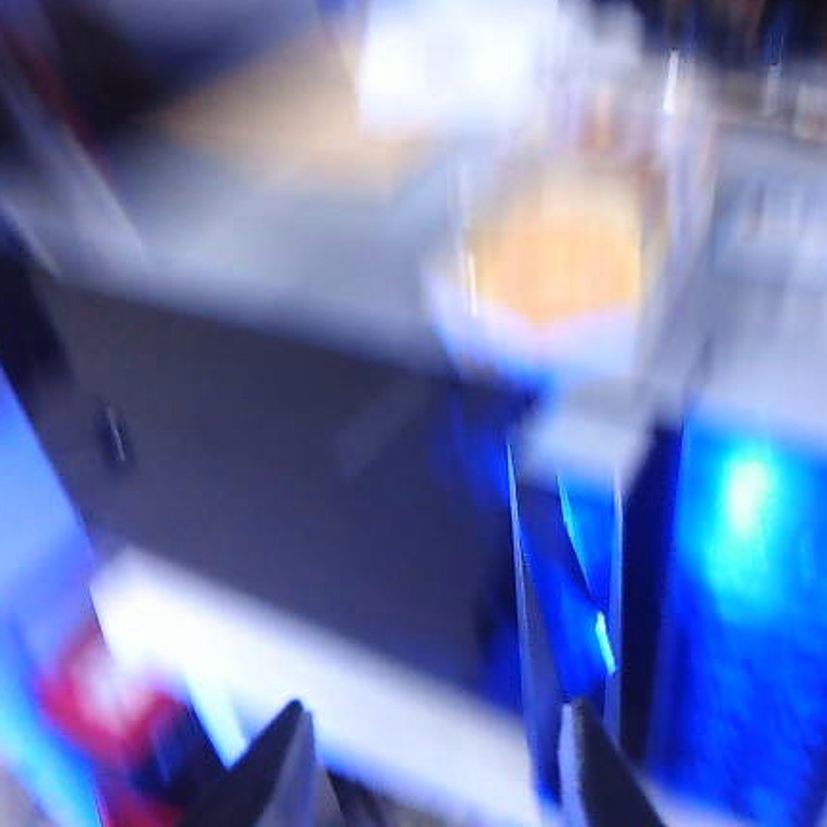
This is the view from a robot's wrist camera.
1. Moving forward 300 mm along where it's aimed, does the hand stay short of the box @ x=556, y=262? True or false?
false
2. The gripper needs to line up with the box @ x=556, y=262; what side-to-side move does that take in millimeters? Reply in plain English.
Compared with the fingertips, the box @ x=556, y=262 sits off to the side by 17 mm right.
